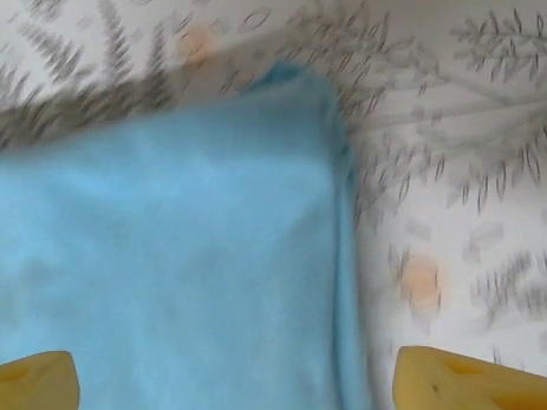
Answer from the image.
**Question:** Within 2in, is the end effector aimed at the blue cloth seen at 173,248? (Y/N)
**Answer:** Y.

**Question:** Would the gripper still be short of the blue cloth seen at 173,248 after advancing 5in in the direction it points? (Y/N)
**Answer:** N.

